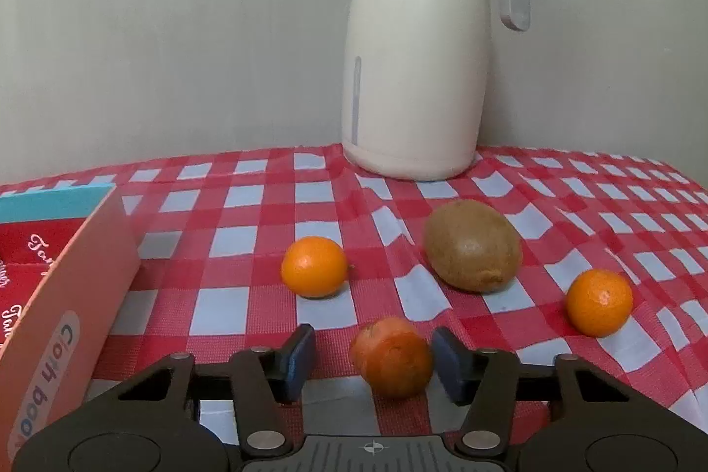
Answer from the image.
If the camera were level and pointing due south, would the small orange fruit at pixel (599, 301) be toward the east or west?
Answer: west
If a divider were set up midway between the small orange fruit at pixel (599, 301) and the kiwi at pixel (471, 244), which compartment would the kiwi at pixel (471, 244) end up in, from the camera's view: right or left?
Answer: left
If you pull the kiwi at pixel (471, 244) toward the centre of the photo, on which side of it are you, left or right?
Answer: left
